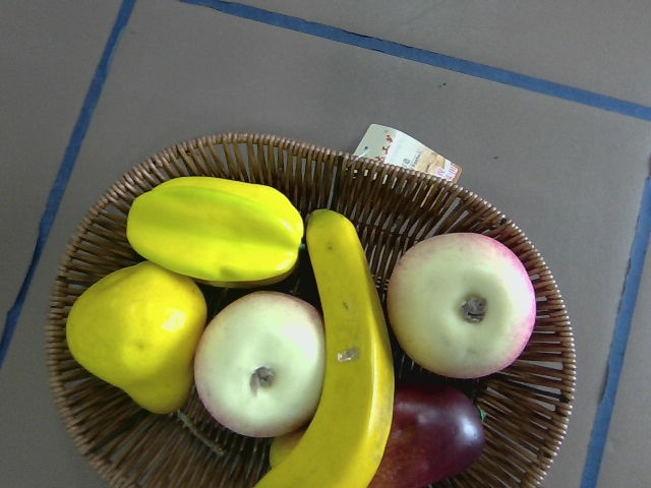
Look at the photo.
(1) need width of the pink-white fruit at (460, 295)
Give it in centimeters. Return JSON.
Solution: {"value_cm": 7.6}
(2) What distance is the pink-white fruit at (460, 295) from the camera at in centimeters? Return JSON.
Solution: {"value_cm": 23.9}
